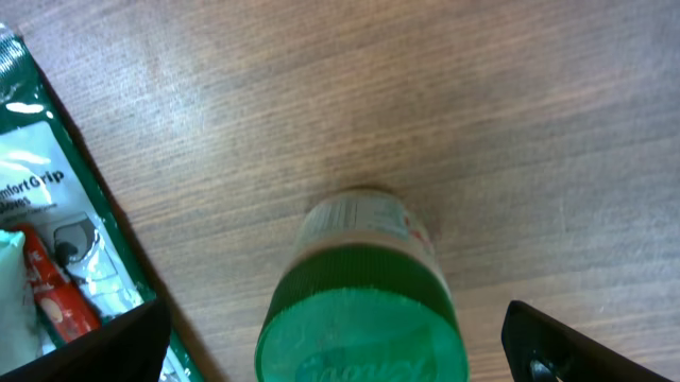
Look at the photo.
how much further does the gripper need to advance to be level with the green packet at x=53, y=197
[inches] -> Approx. 3.3 in
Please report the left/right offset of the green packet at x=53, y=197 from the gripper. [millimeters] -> Left: 146 mm
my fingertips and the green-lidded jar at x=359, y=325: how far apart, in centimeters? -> Approx. 0.7 cm
